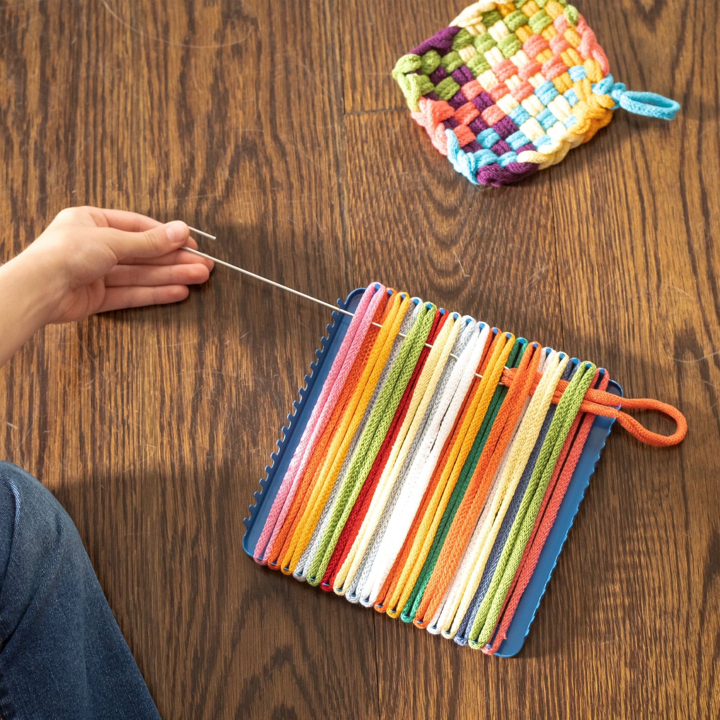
point-to-point distance the orange loop at column 613, row 411–the light blue loop at column 637, row 100 - 21.4 cm
the orange loop at column 613, row 411 distance to camera - 66.5 cm
the point at column 475, row 180 z distance from camera - 70.0 cm
the light blue loop at column 637, row 100 camera depth - 69.5 cm
measured depth of the point at column 663, row 450 - 68.0 cm
